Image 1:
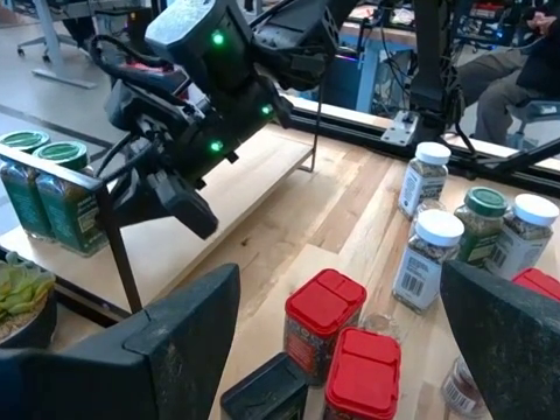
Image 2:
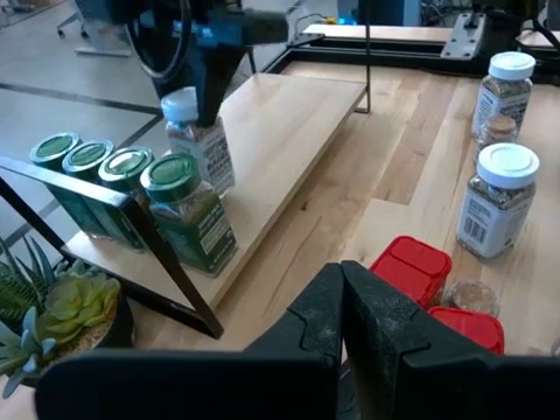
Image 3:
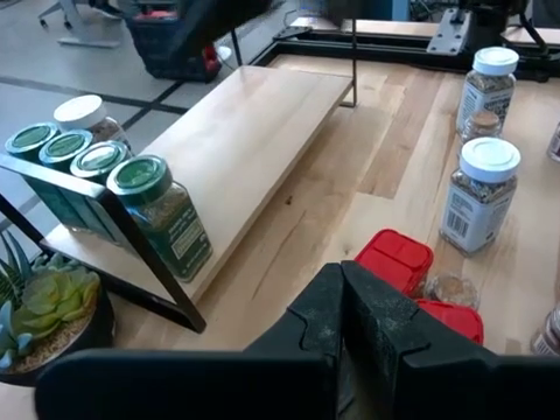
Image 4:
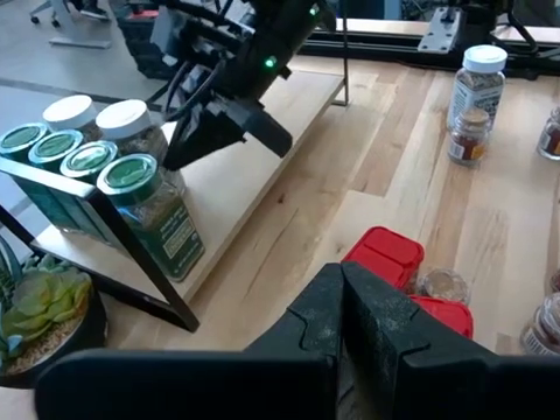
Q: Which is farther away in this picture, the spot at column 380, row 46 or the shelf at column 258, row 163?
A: the spot at column 380, row 46
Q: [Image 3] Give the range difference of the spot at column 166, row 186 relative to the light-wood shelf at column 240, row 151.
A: -0.18 m
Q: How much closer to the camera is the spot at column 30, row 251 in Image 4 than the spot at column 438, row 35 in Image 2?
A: 0.32 m
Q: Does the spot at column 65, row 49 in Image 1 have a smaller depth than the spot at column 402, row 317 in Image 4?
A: no
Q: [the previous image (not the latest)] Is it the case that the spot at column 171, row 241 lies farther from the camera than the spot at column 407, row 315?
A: yes
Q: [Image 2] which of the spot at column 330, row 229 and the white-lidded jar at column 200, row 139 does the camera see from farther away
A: the spot at column 330, row 229
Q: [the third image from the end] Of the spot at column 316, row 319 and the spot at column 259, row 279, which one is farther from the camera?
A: the spot at column 259, row 279
